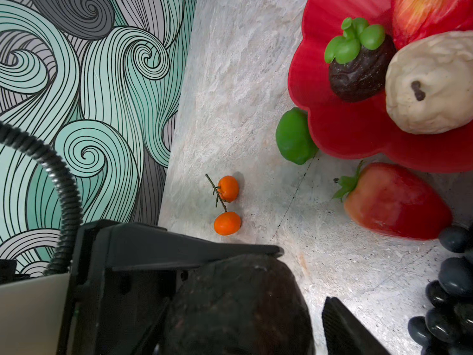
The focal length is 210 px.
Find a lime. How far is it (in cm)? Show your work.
Pixel: (296, 145)
Opposite edges: (286, 112), (303, 164)
Span in pixels = sqrt((303 - 286)**2 + (164 - 112)**2) = 55 px
True span ~ 6.2 cm
Depth = focal length * true span / span in pixels = 210 * 6.2 / 55 = 23.7 cm
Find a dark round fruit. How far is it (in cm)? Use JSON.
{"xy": [455, 236], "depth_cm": 15.4}
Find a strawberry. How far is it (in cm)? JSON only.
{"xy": [391, 202], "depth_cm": 16.7}
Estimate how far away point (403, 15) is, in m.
0.161
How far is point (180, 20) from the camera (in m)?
0.653
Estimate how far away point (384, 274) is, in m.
0.203
